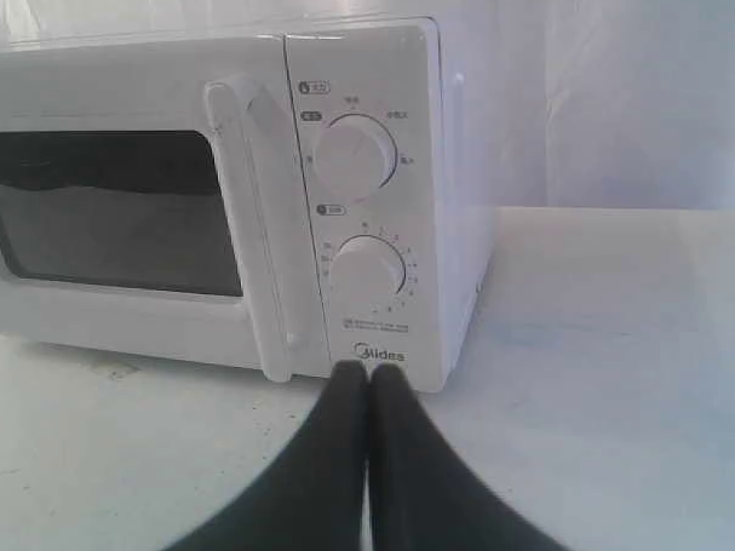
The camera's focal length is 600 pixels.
(1) the depth at the surface at (197, 443)?
Solution: about 442 mm
(2) Depth check: which is nearer the camera, the surface at (294, 406) or the surface at (684, 464)?
Solution: the surface at (684, 464)
(3) Determine the distance from the surface at (294, 406) to the surface at (197, 443).
Solution: about 74 mm
